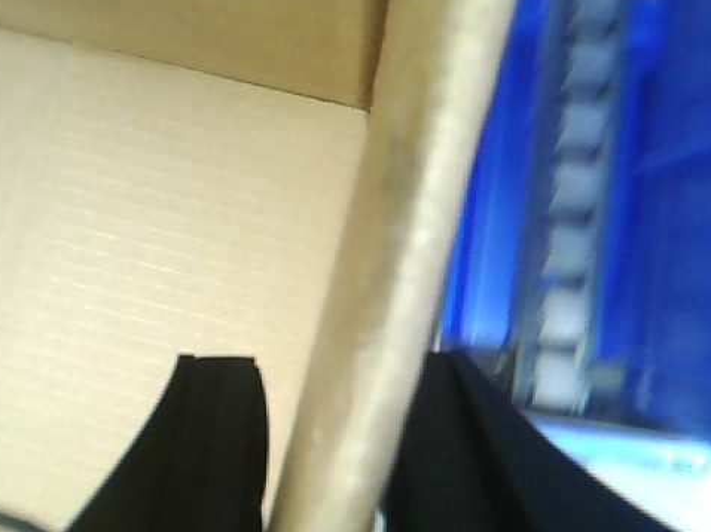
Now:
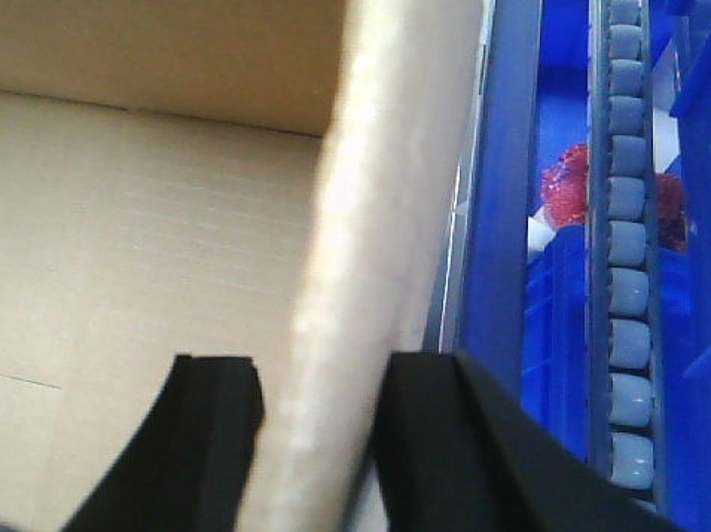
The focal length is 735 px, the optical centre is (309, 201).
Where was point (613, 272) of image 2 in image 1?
[566, 45]
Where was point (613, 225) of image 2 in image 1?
out of view
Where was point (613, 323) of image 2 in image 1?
[558, 107]
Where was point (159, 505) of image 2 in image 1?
on the gripper
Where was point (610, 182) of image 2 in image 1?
out of view
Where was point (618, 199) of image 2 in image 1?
out of view
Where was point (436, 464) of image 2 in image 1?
on the gripper
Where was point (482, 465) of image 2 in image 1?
on the gripper
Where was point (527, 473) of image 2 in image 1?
on the gripper
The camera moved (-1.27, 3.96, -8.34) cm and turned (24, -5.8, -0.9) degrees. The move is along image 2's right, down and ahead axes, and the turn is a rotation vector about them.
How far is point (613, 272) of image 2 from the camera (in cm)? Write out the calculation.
In image 1: (566, 45)
Lens distortion: small
Corrected for the turn = (566, 45) rotated by (-24, 5.8, 0.9) degrees = (654, 363)
Disparity in y = 363 - 272 = 91 px
Pixels from centre = 363 - 201 = 162 px
Depth = (focal length * move down - pixels from centre * move ahead) / disparity = (735 * 3.96 - 162 * (-8.34)) / 91 = (2910.6 - (-1351.08)) / 91 = 4261.68 / 91 = 46.8 cm
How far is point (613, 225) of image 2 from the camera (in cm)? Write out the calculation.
In image 1: out of view, so can't triangulate
Estimated depth: about 48.0 cm
